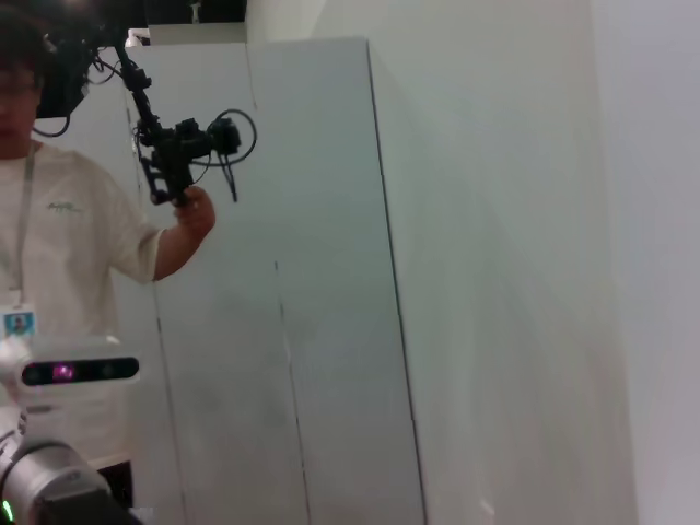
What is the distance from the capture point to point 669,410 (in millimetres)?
691

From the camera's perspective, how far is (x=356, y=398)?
1897mm

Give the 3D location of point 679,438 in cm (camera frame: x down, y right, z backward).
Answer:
(17.8, 33.0, -68.6)

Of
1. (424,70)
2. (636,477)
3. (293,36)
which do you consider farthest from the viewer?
(293,36)

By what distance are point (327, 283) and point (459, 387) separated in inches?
19.84

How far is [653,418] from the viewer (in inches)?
28.35

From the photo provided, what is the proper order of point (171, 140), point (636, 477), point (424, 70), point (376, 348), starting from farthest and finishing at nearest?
point (376, 348) > point (424, 70) > point (171, 140) > point (636, 477)

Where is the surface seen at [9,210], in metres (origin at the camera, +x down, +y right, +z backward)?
(-0.099, -0.632, -1.215)

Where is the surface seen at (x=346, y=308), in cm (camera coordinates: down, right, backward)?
(12.6, -3.2, -189.0)

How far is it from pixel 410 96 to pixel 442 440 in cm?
88.3

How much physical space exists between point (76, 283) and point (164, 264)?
0.557 feet

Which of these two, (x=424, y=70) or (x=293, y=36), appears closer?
(x=424, y=70)

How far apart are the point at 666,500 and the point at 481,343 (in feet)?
2.40

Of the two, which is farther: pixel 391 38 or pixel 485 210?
pixel 391 38

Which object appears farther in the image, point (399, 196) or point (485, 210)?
point (399, 196)

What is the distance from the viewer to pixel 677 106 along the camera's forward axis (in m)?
0.62

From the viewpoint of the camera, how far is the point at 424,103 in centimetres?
160.3

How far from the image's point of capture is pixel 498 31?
127.3 cm

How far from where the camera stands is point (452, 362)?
5.282ft

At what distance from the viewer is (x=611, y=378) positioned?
1049 mm

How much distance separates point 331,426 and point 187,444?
0.40 metres

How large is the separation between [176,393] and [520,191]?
109.3 centimetres

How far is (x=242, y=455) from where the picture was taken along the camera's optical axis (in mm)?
1848
